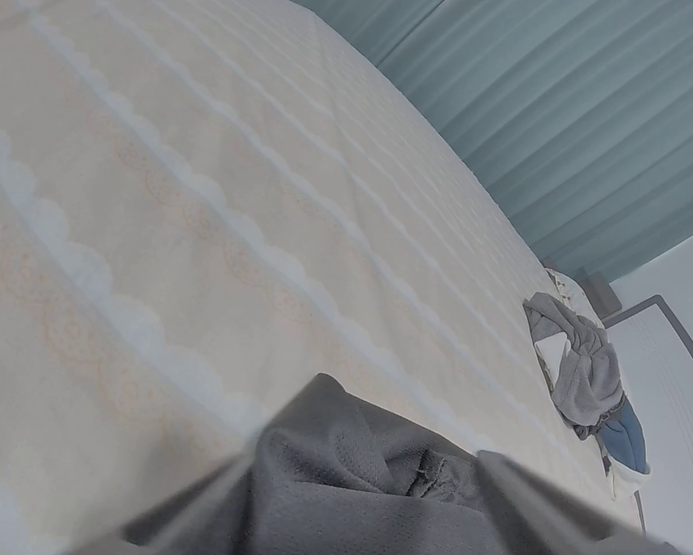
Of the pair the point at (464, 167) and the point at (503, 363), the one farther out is the point at (464, 167).
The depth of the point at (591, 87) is 94.2 centimeters.
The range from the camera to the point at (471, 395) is 21.2 centimeters.
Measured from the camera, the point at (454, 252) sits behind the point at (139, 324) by 26.8 centimeters.
